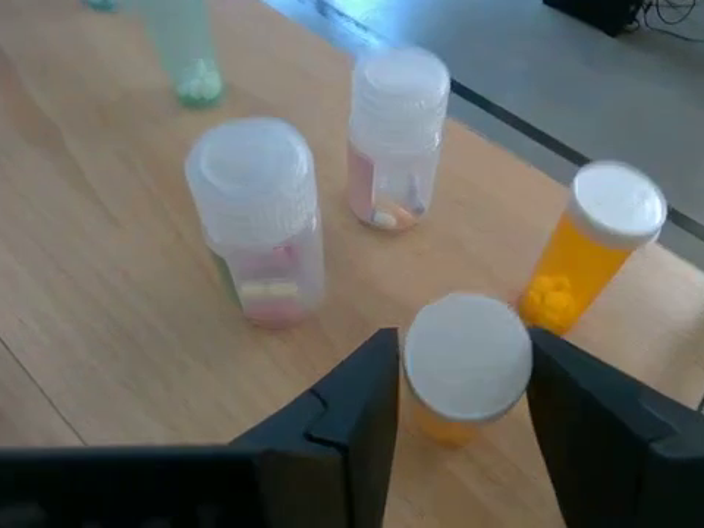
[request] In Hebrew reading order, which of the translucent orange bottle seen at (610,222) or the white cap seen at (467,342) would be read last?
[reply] the white cap
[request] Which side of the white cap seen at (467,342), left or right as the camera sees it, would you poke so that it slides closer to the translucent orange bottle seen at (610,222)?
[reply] left
